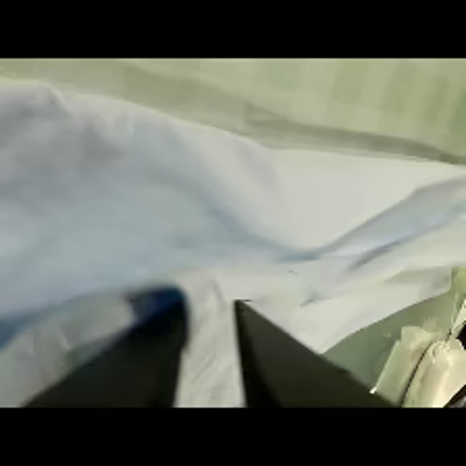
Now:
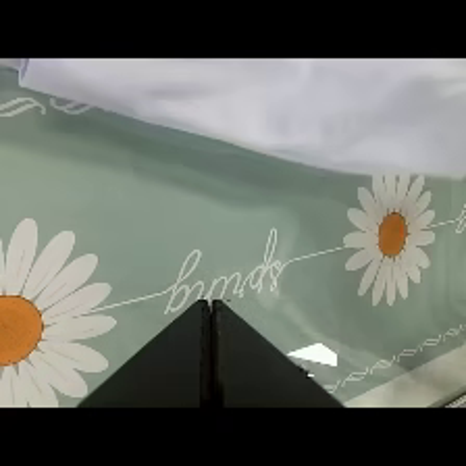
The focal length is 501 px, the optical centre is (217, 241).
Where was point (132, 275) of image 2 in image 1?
out of view
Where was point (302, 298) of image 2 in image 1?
out of view
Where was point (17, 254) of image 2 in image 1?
out of view
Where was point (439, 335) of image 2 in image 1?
out of view
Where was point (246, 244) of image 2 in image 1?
out of view
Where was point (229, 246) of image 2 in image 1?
out of view
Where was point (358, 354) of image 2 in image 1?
out of view
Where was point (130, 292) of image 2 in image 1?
out of view
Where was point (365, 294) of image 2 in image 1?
out of view
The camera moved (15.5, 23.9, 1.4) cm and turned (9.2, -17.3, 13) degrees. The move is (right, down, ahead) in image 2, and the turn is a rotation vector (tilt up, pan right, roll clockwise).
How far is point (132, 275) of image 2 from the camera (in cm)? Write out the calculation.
In image 1: out of view, so can't triangulate
Depth by eye ≈ 29.8 cm
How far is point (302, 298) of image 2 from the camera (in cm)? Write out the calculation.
In image 1: out of view, so can't triangulate
Depth by eye ≈ 37.7 cm
